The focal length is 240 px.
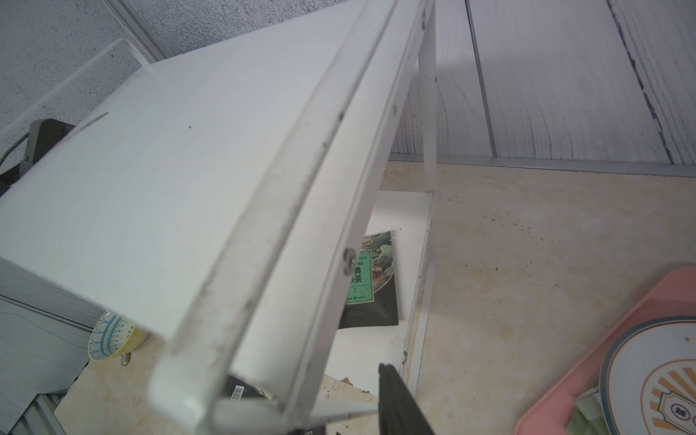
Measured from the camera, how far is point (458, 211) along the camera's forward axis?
42.9cm

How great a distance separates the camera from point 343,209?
0.070 m

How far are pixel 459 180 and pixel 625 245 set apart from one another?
233 mm

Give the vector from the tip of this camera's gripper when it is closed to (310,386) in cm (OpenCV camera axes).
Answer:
(-0.9, -1.2, -3.0)

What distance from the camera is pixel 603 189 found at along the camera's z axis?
14.62 inches

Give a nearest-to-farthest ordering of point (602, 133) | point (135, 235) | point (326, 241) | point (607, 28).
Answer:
1. point (326, 241)
2. point (135, 235)
3. point (607, 28)
4. point (602, 133)

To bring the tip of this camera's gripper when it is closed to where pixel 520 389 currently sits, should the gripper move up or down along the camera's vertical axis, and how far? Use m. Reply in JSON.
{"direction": "down", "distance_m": 0.123}

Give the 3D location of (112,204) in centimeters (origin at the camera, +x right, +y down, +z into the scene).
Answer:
(-10.2, -1.1, 10.7)

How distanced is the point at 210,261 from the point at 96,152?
14.8 cm

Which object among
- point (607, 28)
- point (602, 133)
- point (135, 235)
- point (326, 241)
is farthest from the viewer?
point (602, 133)

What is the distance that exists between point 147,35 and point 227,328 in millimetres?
799

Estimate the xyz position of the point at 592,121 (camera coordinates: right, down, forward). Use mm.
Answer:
(379, -156, 370)

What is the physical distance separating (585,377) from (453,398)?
14.3 centimetres

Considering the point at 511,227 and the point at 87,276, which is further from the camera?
the point at 511,227

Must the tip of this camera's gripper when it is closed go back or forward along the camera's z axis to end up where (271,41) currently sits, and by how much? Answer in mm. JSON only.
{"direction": "forward", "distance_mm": 49}

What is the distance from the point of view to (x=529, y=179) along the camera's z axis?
1.366 feet

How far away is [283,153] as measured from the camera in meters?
0.076

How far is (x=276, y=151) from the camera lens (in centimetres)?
8.4

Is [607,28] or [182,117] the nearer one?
[182,117]

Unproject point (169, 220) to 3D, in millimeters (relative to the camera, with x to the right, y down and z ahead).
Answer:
(-60, -3, 84)

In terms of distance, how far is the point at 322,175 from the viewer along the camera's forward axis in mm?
72

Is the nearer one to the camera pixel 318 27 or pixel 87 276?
pixel 87 276

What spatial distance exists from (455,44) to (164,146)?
41.5cm

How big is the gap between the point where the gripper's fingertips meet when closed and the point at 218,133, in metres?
0.106

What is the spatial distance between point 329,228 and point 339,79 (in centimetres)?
5.5

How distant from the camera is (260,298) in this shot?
6.5 centimetres

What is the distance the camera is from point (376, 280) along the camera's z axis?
233 mm
